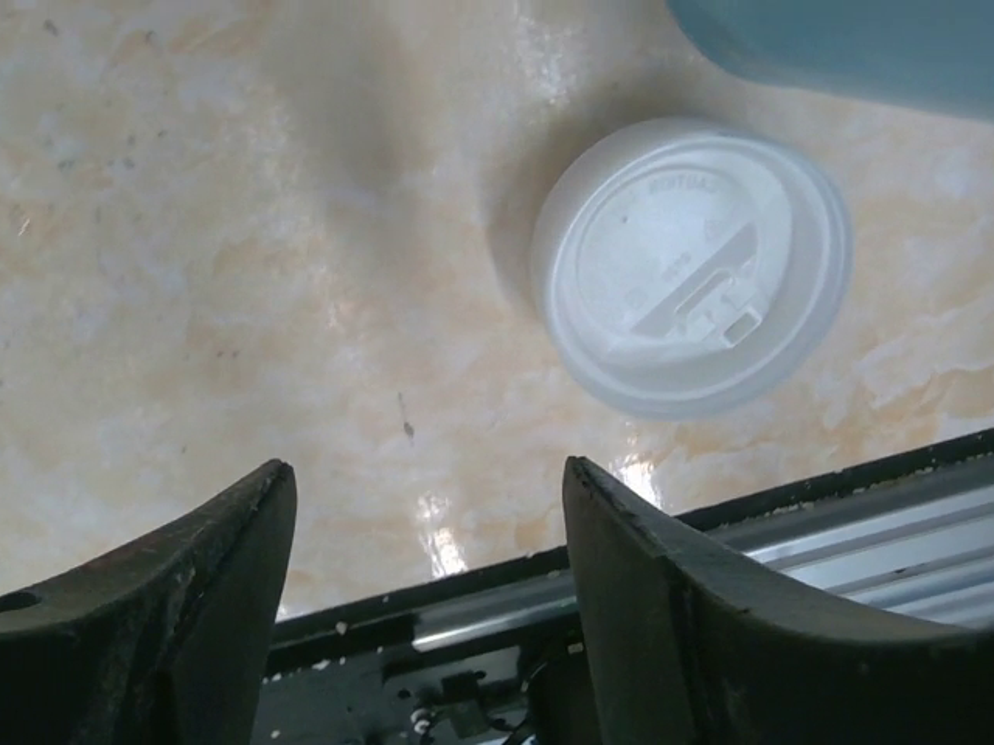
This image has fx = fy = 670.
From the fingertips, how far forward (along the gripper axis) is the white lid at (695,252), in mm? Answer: 83mm
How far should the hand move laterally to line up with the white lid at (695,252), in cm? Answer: Right by 8.1cm
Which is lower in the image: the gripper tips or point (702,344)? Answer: The gripper tips
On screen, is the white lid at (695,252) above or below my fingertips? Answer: Above
